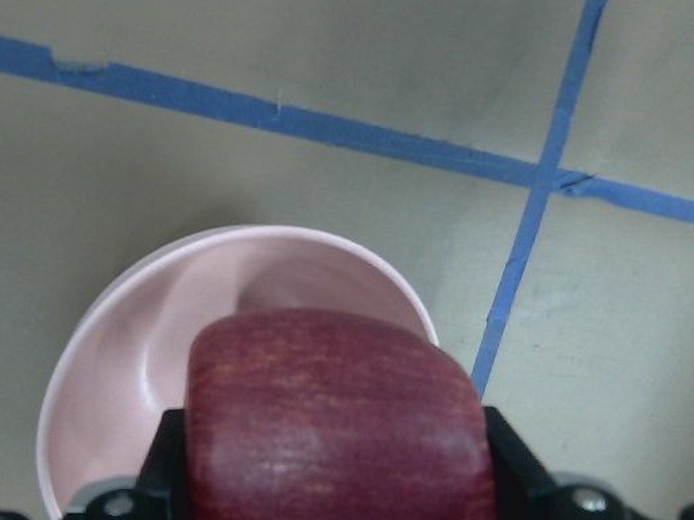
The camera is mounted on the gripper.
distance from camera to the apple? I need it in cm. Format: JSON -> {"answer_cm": 11.7}
